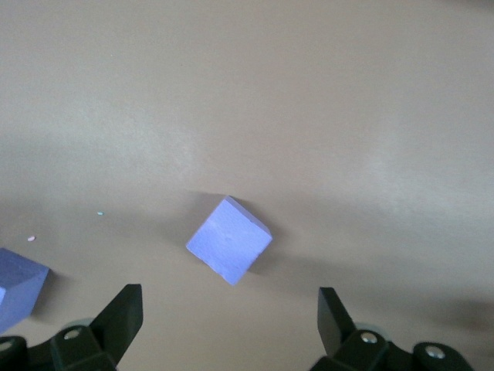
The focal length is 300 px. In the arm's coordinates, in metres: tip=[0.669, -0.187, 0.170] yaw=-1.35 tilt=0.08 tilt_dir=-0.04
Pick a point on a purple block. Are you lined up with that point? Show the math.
Purple block: pixel (230, 239)
Where the gripper would land: (236, 254)
Gap right in the image ≈ -0.005 m
Gap up in the image ≈ 0.013 m
Image right, in the arm's axes = (cos(yaw), sin(yaw)) = (cos(-1.35), sin(-1.35)) = (0.219, -0.976)
Image up, in the arm's axes = (-sin(yaw), cos(yaw)) = (0.976, 0.219)
Move = gap right × image right + gap up × image up = -0.005 × (0.219, -0.976) + 0.013 × (0.976, 0.219) = (0.012, 0.008) m
New position = tip + move = (0.669, -0.187) + (0.012, 0.008) = (0.681, -0.179) m
Distance to move = √(0.012² + 0.008²) = 0.014 m
Lined up (within 0.02 m)? 0.014 < 0.02, so yes
